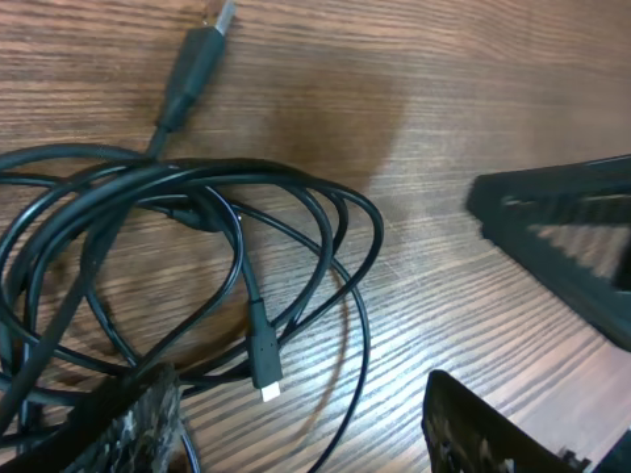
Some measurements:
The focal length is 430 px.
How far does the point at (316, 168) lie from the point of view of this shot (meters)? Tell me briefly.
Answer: About 0.188m.
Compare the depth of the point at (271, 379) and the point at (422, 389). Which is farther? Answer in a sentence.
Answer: The point at (422, 389) is more distant.
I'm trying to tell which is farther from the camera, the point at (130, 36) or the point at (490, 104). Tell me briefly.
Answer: Farther: the point at (490, 104)
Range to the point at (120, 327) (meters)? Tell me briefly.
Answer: 0.146m from the camera.
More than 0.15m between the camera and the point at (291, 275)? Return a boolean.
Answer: True
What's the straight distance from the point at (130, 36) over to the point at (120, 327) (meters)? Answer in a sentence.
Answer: I get 0.098m.
